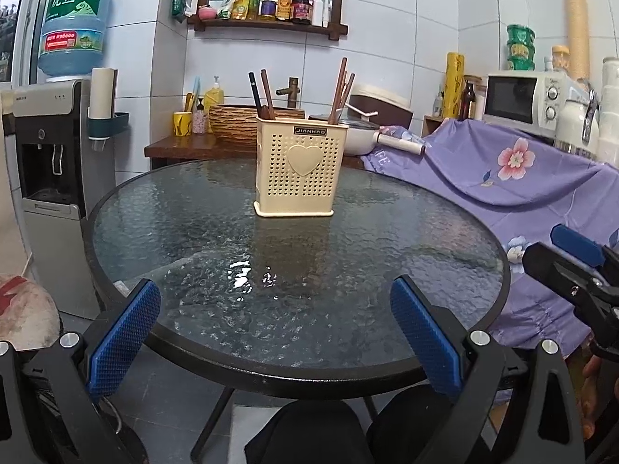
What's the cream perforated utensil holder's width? 13.7 centimeters.
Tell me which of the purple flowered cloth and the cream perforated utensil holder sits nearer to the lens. The cream perforated utensil holder.
